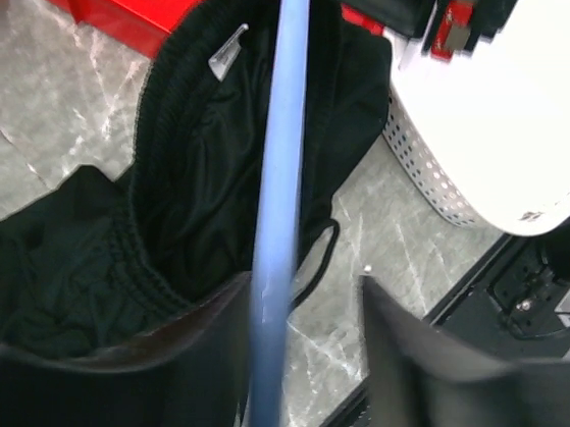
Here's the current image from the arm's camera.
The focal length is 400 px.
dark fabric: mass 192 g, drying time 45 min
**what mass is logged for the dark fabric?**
192 g

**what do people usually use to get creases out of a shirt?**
An iron

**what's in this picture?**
A wrist or gripper camera view of dark clothing-like fabric on a grey floor, with a blue strip across the middle, something red at the top and a white perforated container at the upper right.

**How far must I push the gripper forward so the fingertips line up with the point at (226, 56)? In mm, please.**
Estimated 192 millimeters.

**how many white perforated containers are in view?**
One

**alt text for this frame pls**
Dark fabric lies on a grey marbled floor behind a blurry blue strip, next to a white container with small holes in its side.

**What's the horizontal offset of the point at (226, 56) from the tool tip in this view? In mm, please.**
Best guess: 65 millimeters to the left.

